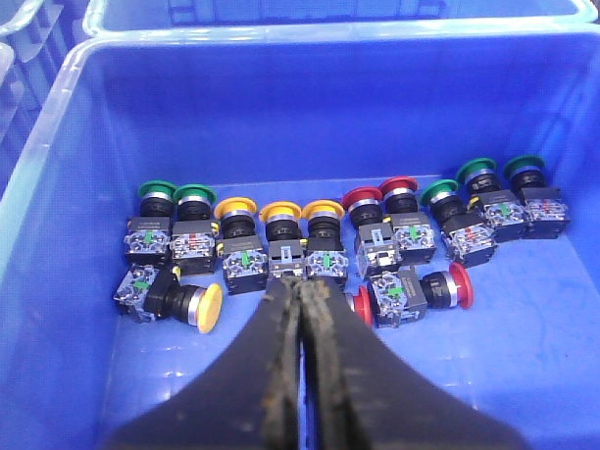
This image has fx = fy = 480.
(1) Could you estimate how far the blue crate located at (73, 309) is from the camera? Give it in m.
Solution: Approx. 0.306 metres
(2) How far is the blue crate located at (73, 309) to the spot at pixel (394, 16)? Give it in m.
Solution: Approx. 0.591 metres
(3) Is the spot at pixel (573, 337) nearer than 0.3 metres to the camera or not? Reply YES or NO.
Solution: NO
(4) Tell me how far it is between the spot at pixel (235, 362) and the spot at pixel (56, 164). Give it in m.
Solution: Approx. 0.259 metres
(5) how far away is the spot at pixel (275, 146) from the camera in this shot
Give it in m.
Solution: Approx. 0.442 metres
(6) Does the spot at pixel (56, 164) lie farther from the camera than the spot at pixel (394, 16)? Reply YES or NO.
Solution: NO
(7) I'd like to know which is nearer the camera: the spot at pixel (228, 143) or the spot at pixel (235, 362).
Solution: The spot at pixel (235, 362)
